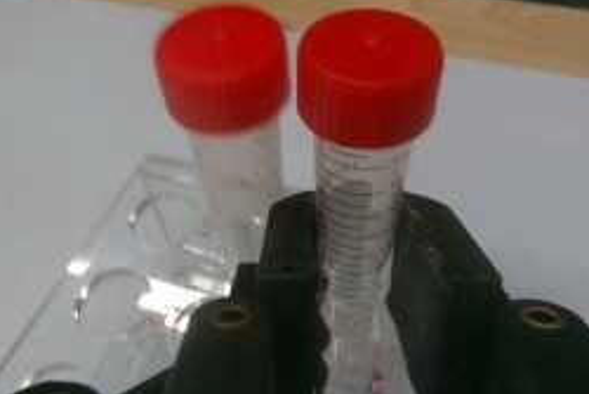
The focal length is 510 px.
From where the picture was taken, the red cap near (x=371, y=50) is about 5.9 cm away.
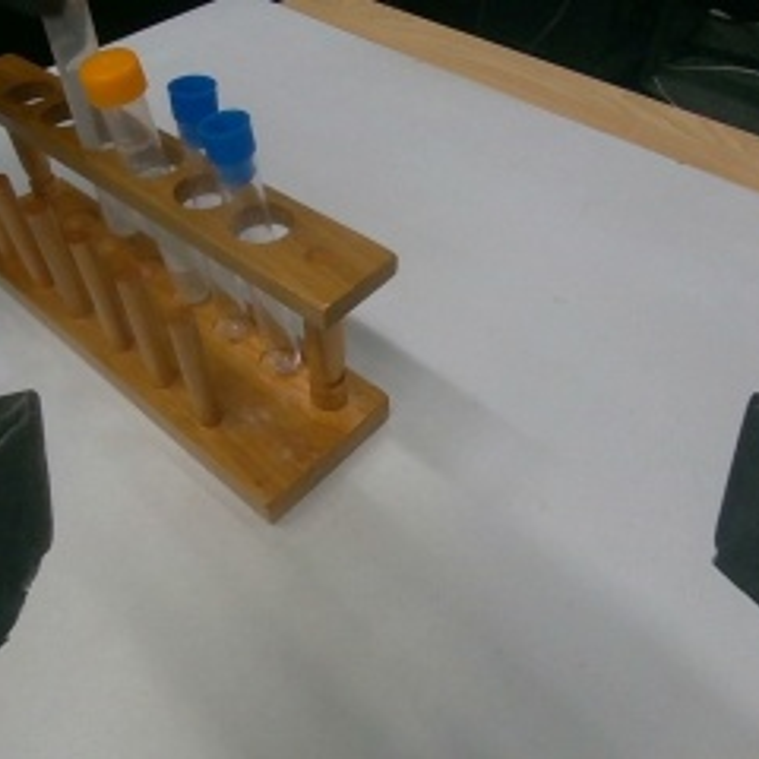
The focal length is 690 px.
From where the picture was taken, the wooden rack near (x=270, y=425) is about 26.5 cm away.
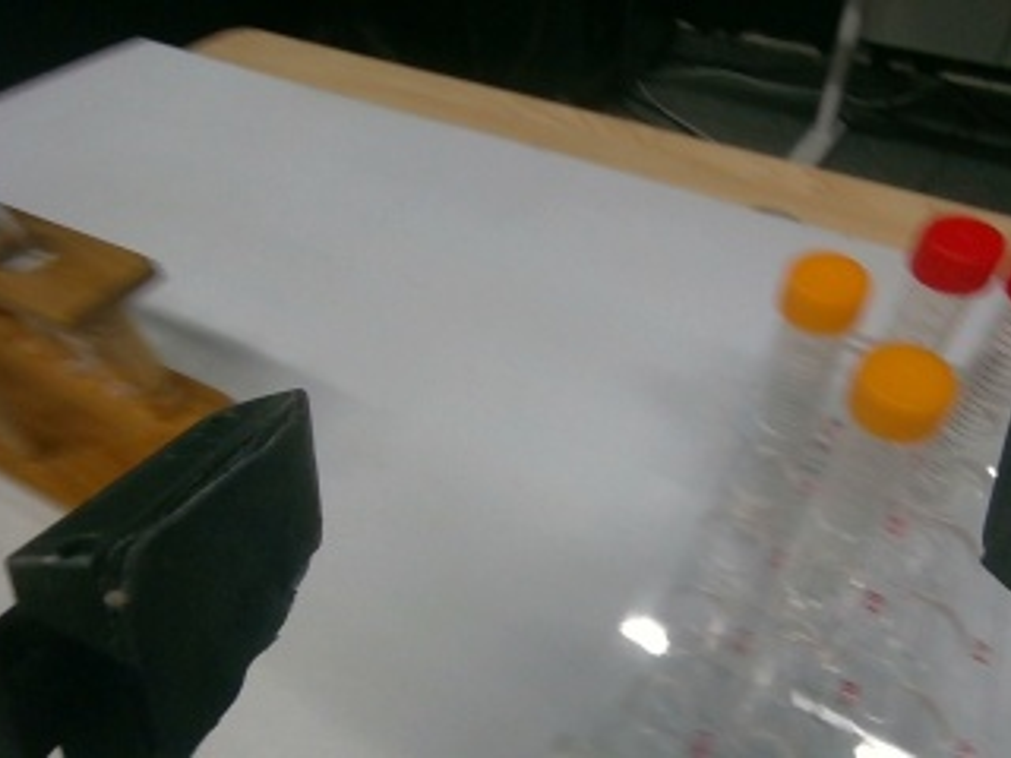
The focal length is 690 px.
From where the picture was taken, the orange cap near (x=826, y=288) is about 16.4 cm away.
